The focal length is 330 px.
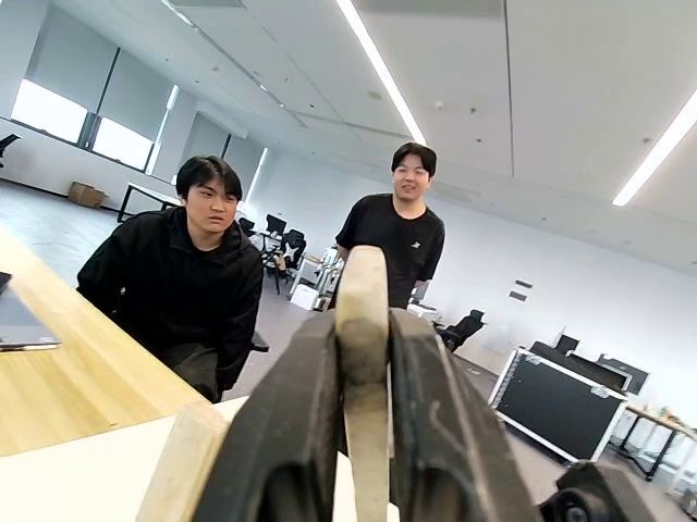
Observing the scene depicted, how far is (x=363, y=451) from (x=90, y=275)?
3.962ft

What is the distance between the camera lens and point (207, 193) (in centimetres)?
96.3

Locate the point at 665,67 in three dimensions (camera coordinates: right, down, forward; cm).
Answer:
(154.8, -111.3, 162.5)

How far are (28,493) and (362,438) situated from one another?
47.6 cm

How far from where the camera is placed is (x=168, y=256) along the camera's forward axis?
3.305ft

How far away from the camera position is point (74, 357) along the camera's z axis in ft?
2.058

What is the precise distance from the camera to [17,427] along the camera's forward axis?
43.6cm

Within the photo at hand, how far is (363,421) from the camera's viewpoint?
0.089 m

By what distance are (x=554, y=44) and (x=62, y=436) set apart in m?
2.494

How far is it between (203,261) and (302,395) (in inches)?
42.79

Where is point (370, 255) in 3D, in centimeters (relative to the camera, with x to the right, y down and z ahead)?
(0.4, -1.1, 10.7)

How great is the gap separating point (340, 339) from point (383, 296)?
1.6 cm

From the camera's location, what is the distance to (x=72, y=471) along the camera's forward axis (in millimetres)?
394

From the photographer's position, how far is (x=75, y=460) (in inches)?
16.11

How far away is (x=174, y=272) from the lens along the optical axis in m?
1.009

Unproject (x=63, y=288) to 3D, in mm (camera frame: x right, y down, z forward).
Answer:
(-781, 3, 871)

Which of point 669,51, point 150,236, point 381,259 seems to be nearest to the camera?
point 381,259

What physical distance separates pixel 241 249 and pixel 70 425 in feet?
2.287

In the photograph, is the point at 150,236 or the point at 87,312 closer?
the point at 87,312

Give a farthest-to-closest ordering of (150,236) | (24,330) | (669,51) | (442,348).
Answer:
(669,51) → (150,236) → (24,330) → (442,348)

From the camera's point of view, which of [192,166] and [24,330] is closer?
[24,330]

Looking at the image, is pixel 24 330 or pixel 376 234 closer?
pixel 24 330

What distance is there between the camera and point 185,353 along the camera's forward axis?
1057mm
